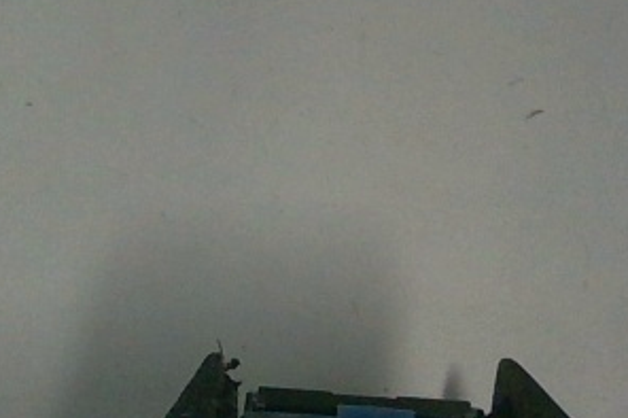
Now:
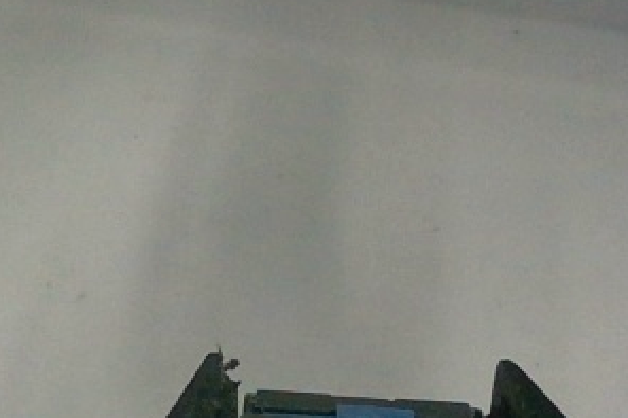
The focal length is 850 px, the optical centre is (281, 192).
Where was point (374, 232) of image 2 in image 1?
[375, 88]
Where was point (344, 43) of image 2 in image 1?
out of view
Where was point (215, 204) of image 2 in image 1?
out of view
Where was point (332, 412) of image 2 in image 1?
on the gripper
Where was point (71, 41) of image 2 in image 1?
out of view
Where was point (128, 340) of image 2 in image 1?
out of view
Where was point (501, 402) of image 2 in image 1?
on the gripper
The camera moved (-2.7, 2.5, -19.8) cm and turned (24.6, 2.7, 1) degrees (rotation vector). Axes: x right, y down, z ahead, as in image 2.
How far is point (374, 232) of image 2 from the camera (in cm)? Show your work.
Match in image 1: (375, 88)
Lens distortion: small
With the camera's turn undone = (375, 88) rotated by (-24.6, -2.7, -1) degrees = (338, 460)
Parallax in y = 460 - 232 = 228 px
Pixels from centre = 460 - 192 = 268 px
Depth = (focal length * move down - pixels from centre * move ahead) / parallax = (850 * 2.5 - 268 * (-19.8)) / 228 = (2125 - (-5306.4)) / 228 = 7431.4 / 228 = 32.6 cm
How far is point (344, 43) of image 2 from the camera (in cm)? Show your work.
Match in image 1: out of view, so can't triangulate
Depth: about 39.0 cm
